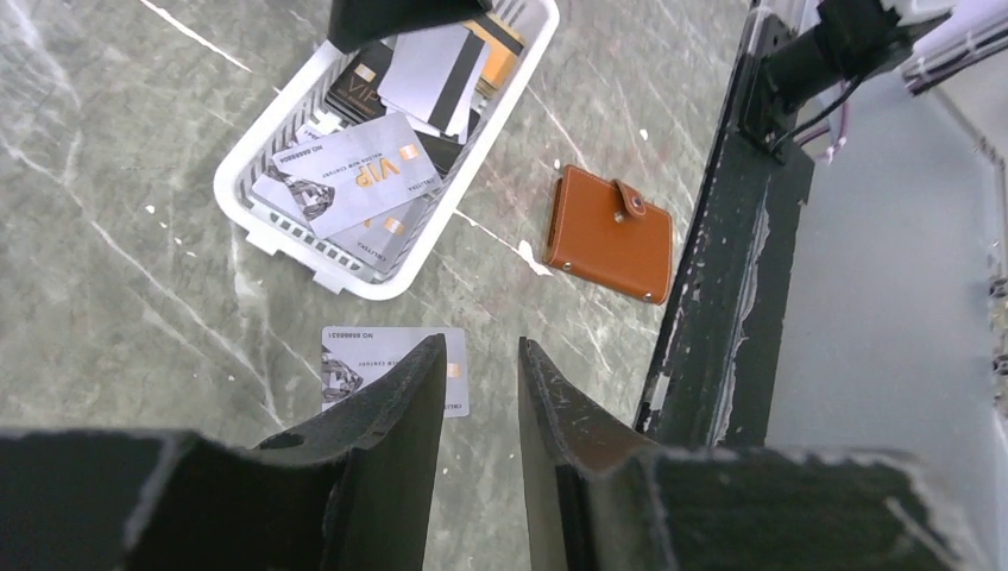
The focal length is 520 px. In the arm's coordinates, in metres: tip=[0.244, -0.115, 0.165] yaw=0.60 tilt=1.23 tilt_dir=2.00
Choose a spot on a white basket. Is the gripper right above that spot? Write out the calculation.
White basket: pixel (278, 234)
Where the gripper would land: (367, 396)
Offset right in the picture ≈ -0.057 m
Offset up in the picture ≈ 0.068 m
Picture right, in the arm's axes = (cos(yaw), sin(yaw)) = (cos(0.60), sin(0.60)) = (0.825, 0.565)
Picture up, in the arm's axes = (-sin(yaw), cos(yaw)) = (-0.565, 0.825)
Move = offset right * picture right + offset up * picture up = -0.057 * (0.825, 0.565) + 0.068 * (-0.565, 0.825) = (-0.085, 0.024) m
Target = tip + move = (0.244, -0.115) + (-0.085, 0.024) = (0.159, -0.091) m
Length of the move = sqrt((-0.085)^2 + 0.024^2) = 0.088 m
Lined up (within 0.02 m)? 0.088 >= 0.02, so no
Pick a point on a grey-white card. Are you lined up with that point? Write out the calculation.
Grey-white card: pixel (361, 350)
Where the gripper would land: (367, 396)
Offset right in the picture ≈ -0.005 m
Offset up in the picture ≈ 0.025 m
Picture right, in the arm's axes = (cos(yaw), sin(yaw)) = (cos(0.60), sin(0.60)) = (0.825, 0.565)
Picture up, in the arm's axes = (-sin(yaw), cos(yaw)) = (-0.565, 0.825)
Move = offset right * picture right + offset up * picture up = -0.005 * (0.825, 0.565) + 0.025 * (-0.565, 0.825) = (-0.018, 0.018) m
Target = tip + move = (0.244, -0.115) + (-0.018, 0.018) = (0.226, -0.097) m
Length of the move = sqrt((-0.018)^2 + 0.018^2) = 0.025 m
Lined up (within 0.02 m)? 0.025 >= 0.02, so no
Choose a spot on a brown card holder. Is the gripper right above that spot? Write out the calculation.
Brown card holder: pixel (610, 231)
Where the gripper would land: (367, 396)
Offset right in the picture ≈ 0.167 m
Offset up in the picture ≈ 0.129 m
Picture right, in the arm's axes = (cos(yaw), sin(yaw)) = (cos(0.60), sin(0.60)) = (0.825, 0.565)
Picture up, in the arm's axes = (-sin(yaw), cos(yaw)) = (-0.565, 0.825)
Move = offset right * picture right + offset up * picture up = 0.167 * (0.825, 0.565) + 0.129 * (-0.565, 0.825) = (0.065, 0.201) m
Target = tip + move = (0.244, -0.115) + (0.065, 0.201) = (0.309, 0.086) m
Length of the move = sqrt(0.065^2 + 0.201^2) = 0.211 m
Lined up (within 0.02 m)? 0.211 >= 0.02, so no
